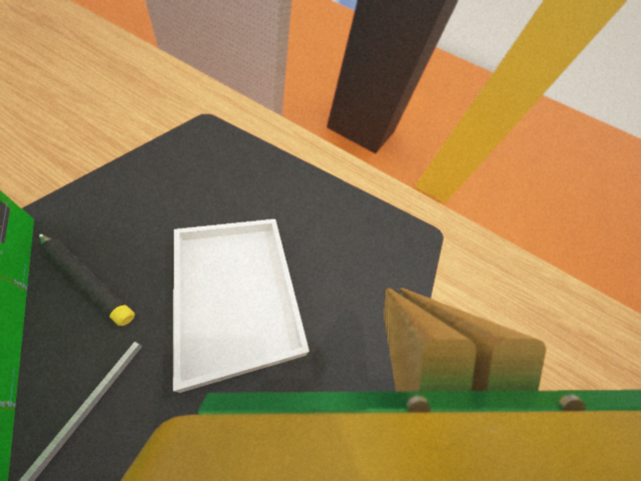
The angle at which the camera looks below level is 53°.
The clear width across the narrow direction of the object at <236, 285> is 6.7 cm.
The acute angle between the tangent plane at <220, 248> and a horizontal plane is 0°.
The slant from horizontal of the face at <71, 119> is 0°.
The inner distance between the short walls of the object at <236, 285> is 9.7 cm.
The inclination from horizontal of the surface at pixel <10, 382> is 90°.
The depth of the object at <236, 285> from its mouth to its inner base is 1.0 cm.
